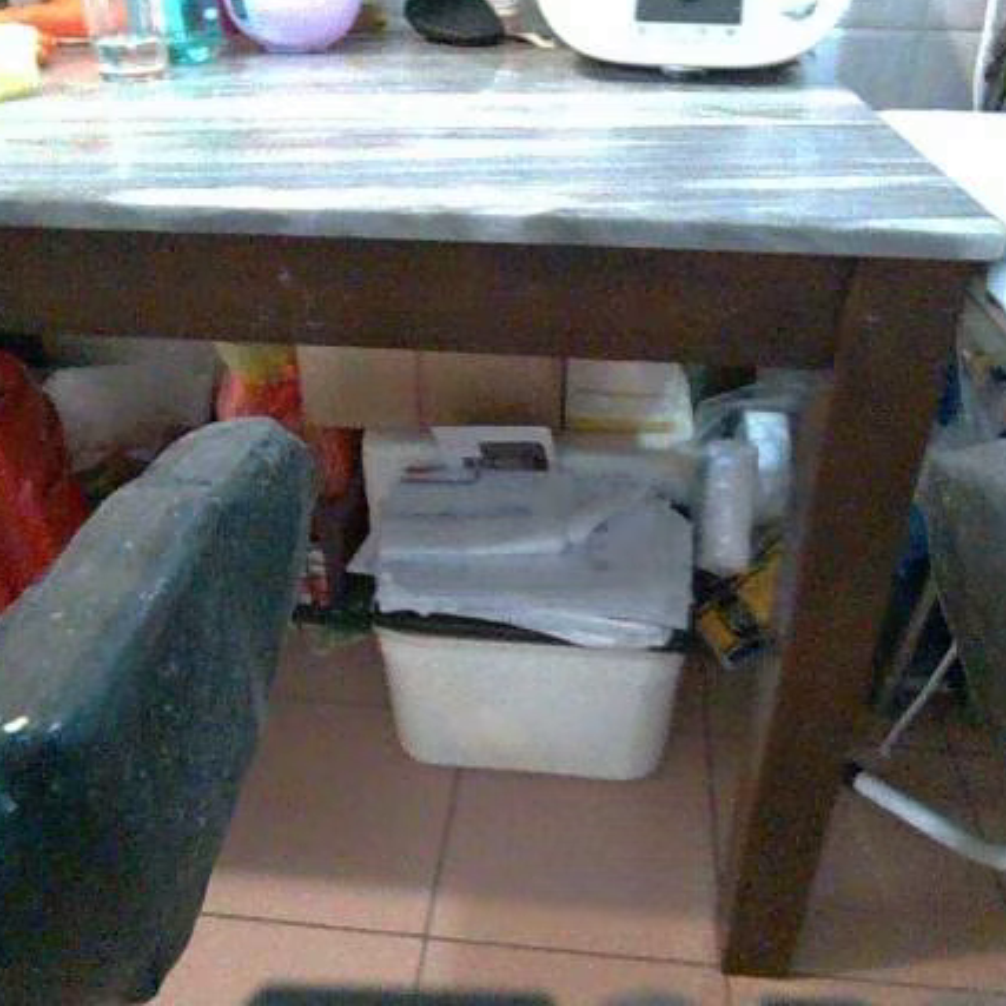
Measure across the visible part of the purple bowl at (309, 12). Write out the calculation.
Physical span: about 11.5 cm
Opposite edges: (229, 12), (356, 12)
Span in pixels = 356 - 229 = 127 px
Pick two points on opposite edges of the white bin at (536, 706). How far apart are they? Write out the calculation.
Physical span: about 28.1 cm
Opposite edges: (391, 694), (670, 718)
Span in pixels = sqrt((670 - 391)^2 + (718 - 694)^2) = 280 px
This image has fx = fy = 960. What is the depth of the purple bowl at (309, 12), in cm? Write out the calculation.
Depth = focal length * physical span / span in pixels = 960 * 11.5 / 127 = 86.9 cm
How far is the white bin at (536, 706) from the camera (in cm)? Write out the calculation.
Depth = focal length * physical span / span in pixels = 960 * 28.1 / 280 = 96.3 cm
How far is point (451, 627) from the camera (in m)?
0.90
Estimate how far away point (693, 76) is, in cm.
79.9
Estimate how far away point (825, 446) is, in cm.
54.2
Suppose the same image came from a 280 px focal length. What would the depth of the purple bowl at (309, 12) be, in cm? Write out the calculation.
Depth = focal length * physical span / span in pixels = 280 * 11.5 / 127 = 25.4 cm
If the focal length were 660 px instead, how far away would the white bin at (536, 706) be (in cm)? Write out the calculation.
Depth = focal length * physical span / span in pixels = 660 * 28.1 / 280 = 66.2 cm
